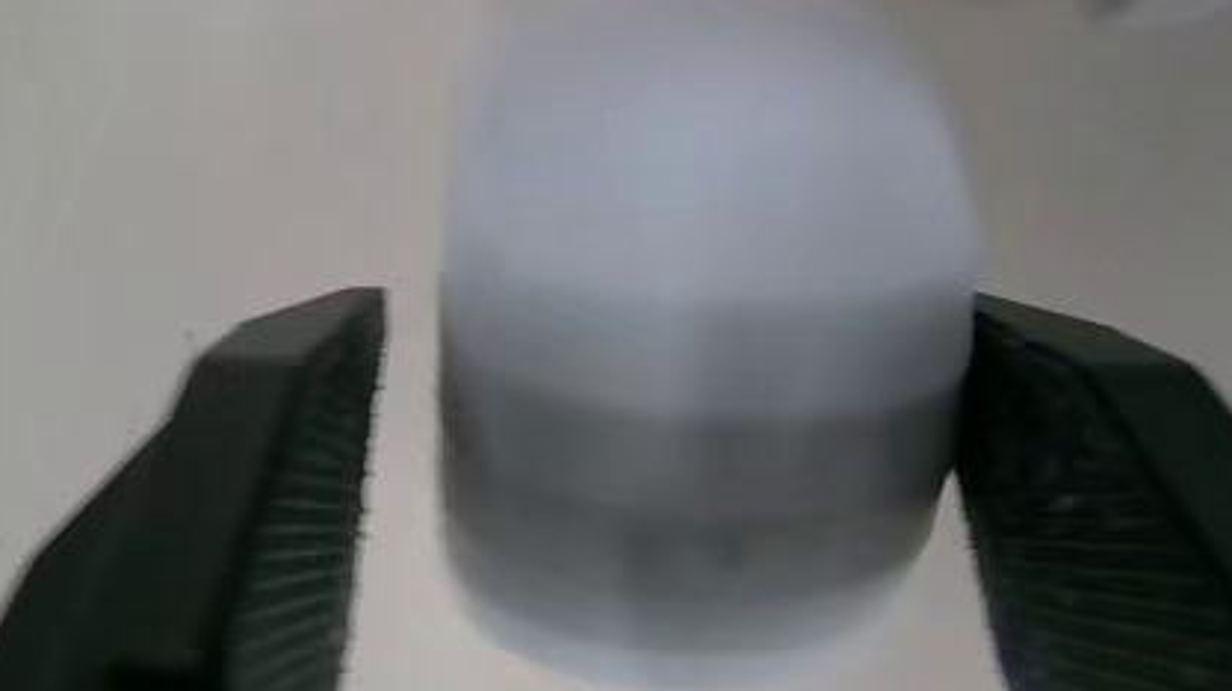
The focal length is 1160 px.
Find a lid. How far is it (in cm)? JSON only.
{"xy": [698, 284], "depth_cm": 7.9}
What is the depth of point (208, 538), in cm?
6.4
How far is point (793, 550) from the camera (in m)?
0.08
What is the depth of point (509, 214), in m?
0.08
